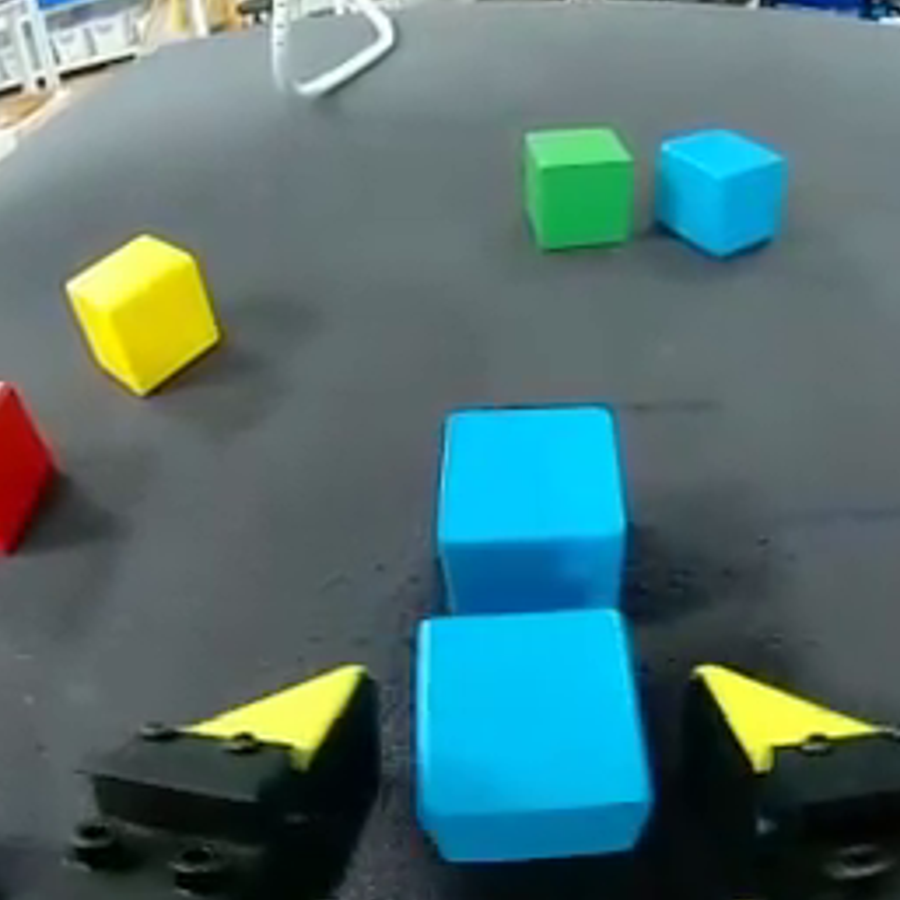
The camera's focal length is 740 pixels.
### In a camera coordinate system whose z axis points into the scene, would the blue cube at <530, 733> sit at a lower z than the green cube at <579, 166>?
yes

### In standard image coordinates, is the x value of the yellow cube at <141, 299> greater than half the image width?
no

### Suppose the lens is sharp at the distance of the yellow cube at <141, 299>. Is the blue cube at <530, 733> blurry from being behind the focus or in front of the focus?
in front of the focus

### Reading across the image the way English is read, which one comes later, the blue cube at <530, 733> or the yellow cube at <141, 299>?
the blue cube

